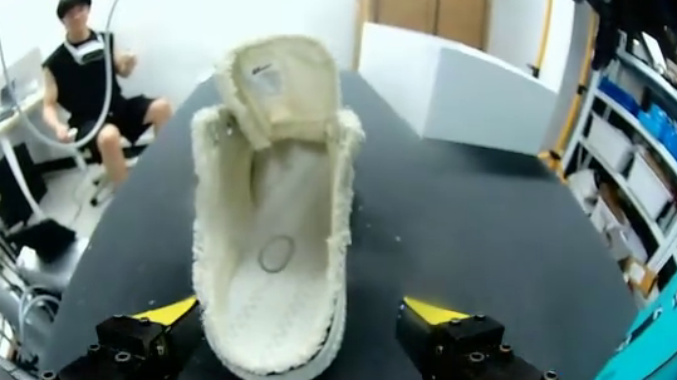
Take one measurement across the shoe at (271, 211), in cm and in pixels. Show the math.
Actual size ≈ 7.9 cm
Endpoints: (196, 211), (351, 211)
Size in pixels = 351 - 196 = 155 px
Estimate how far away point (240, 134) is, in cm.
17.9
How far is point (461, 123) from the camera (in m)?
0.326
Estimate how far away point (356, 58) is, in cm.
118.8
